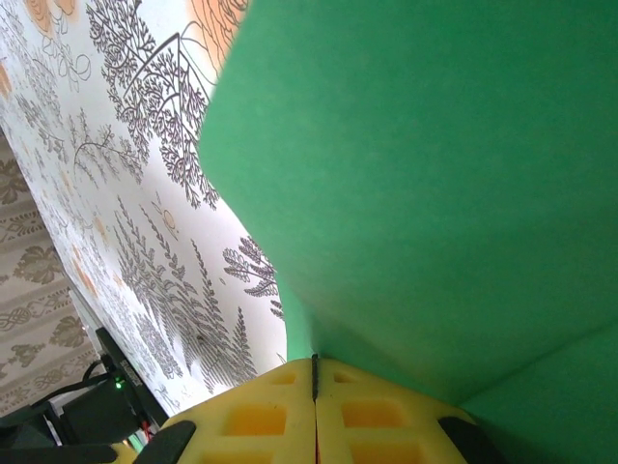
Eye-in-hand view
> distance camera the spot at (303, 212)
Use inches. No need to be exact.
3 in
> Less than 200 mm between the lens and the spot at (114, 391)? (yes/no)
No
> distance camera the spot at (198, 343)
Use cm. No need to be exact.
17 cm
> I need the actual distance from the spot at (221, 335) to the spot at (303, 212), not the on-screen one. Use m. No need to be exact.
0.09 m
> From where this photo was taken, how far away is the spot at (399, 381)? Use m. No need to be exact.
0.08 m
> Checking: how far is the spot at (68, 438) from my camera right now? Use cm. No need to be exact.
35 cm
